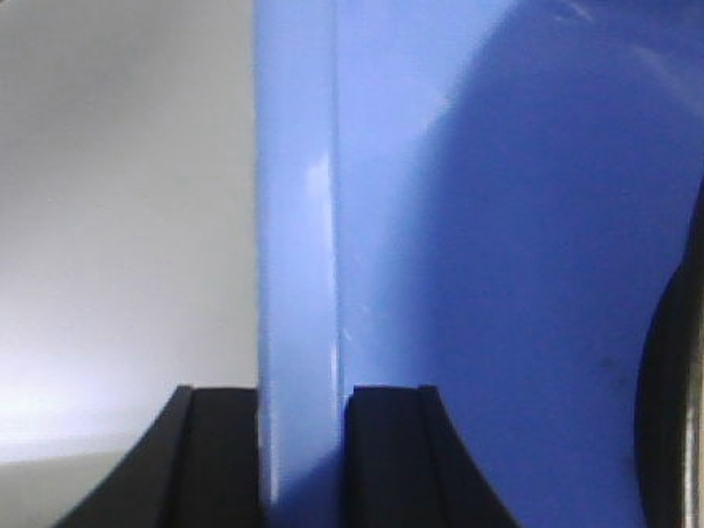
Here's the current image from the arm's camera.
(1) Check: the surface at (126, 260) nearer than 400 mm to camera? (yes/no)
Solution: no
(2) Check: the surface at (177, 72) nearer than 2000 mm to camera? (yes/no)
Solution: yes
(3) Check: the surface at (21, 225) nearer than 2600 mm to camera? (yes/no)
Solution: yes
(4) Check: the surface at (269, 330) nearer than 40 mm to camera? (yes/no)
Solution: no
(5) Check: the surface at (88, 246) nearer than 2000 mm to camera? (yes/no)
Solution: yes
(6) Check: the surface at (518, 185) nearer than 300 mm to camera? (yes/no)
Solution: yes
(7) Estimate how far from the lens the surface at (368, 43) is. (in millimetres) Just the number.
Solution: 164
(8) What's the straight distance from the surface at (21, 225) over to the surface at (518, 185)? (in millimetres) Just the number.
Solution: 1033
